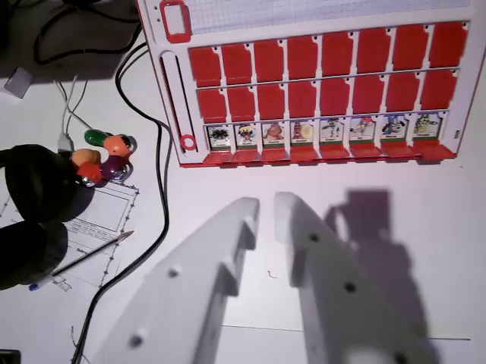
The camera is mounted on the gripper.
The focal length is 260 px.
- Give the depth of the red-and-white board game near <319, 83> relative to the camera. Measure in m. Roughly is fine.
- Approximately 0.26 m.
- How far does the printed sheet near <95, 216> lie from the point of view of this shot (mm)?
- It's about 331 mm away.
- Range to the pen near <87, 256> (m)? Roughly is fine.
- The camera is 0.31 m from the pen near <87, 256>.
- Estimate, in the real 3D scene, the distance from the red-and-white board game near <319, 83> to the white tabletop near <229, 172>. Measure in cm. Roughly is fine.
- About 14 cm, straight-line.
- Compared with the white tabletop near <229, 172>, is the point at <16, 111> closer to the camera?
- No.
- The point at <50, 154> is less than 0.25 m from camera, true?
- No.
